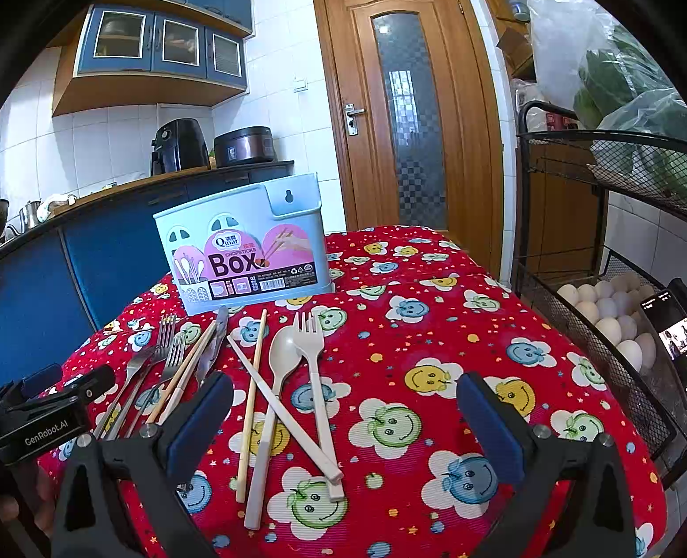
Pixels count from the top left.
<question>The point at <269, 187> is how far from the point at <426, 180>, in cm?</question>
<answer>120.6 cm.</answer>
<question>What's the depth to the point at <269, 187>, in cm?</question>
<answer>29.2 cm.</answer>
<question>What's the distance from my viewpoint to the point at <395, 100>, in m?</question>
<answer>1.159 m.</answer>
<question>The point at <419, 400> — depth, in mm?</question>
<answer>144 mm.</answer>
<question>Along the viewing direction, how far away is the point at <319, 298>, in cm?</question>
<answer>27.1 cm.</answer>
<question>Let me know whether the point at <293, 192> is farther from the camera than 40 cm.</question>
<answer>No.</answer>
